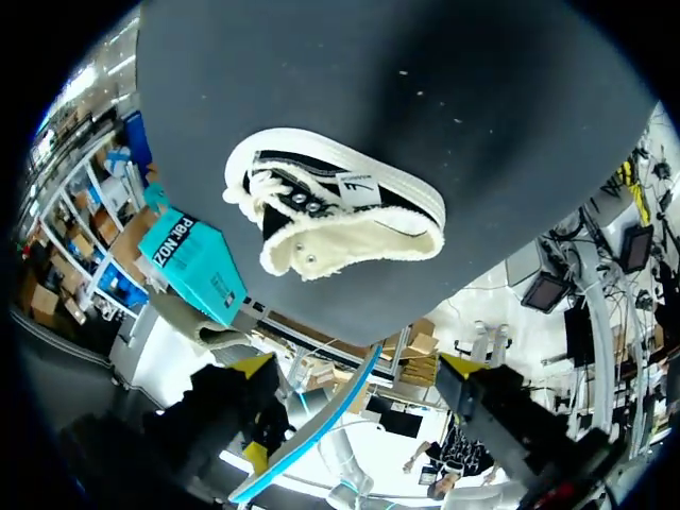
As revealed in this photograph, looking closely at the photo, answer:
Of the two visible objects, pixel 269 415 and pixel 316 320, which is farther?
pixel 316 320

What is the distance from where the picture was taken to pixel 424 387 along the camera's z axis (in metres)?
3.055

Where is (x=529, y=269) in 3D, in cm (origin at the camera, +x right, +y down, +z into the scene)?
(77.6, -1.2, 76.4)

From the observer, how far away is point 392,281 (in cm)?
36.7

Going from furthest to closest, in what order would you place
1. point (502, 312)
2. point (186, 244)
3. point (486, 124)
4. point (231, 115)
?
point (502, 312)
point (186, 244)
point (231, 115)
point (486, 124)

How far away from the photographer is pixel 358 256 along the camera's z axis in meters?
0.233

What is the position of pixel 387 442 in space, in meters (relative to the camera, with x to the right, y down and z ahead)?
(0.508, 2.627, 2.677)

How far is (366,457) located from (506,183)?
3718 mm

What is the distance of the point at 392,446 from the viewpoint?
2.649 metres

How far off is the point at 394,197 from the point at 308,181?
0.256 feet

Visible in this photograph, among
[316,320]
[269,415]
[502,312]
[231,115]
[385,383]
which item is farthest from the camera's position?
[502,312]

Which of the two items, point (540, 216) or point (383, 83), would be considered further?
point (540, 216)

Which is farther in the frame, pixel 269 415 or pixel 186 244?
pixel 186 244

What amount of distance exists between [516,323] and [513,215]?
1.962 meters

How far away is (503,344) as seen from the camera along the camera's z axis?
152.8 centimetres

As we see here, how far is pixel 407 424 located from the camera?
98.90 inches

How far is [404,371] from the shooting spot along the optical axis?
2749 millimetres

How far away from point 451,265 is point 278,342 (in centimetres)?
135.9

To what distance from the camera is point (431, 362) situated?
2.767 m

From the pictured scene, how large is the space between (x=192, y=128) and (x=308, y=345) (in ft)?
4.414

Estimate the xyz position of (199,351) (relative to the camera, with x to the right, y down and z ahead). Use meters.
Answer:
(-2.400, 1.224, 2.683)

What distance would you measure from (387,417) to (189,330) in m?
2.715

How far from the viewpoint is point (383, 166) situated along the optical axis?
0.663 feet
